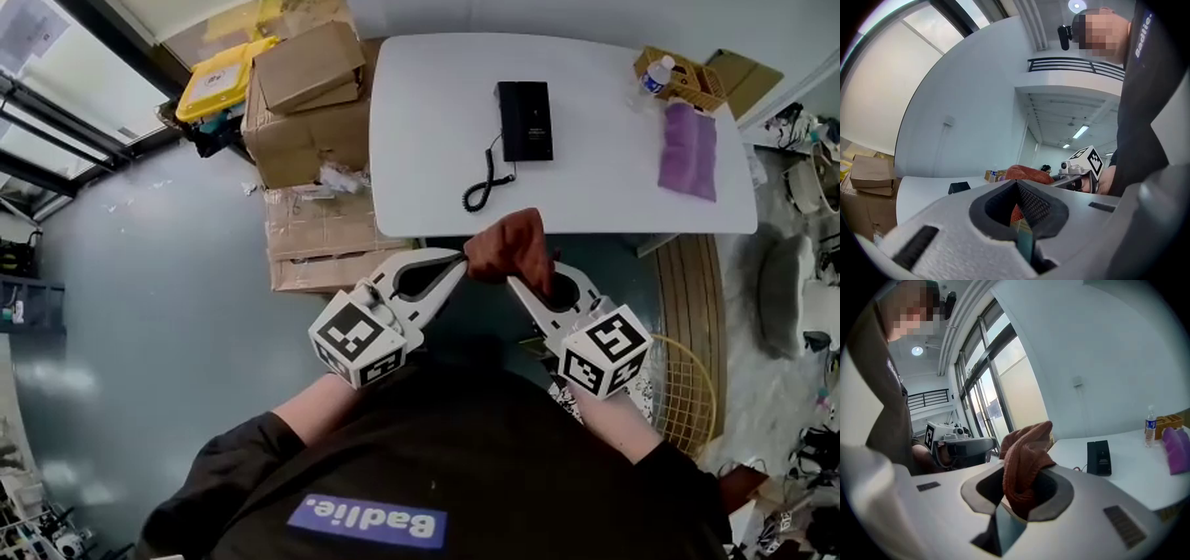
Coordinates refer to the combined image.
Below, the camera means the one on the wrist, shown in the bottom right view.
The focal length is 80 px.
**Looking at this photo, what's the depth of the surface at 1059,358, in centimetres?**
61.4 centimetres

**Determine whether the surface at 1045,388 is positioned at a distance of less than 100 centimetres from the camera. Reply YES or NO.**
YES

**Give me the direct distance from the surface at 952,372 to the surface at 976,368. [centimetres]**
223.2 centimetres

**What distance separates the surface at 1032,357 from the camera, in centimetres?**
75.3 centimetres

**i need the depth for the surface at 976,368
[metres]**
1.794 metres

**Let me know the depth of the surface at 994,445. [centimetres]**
15.2 centimetres

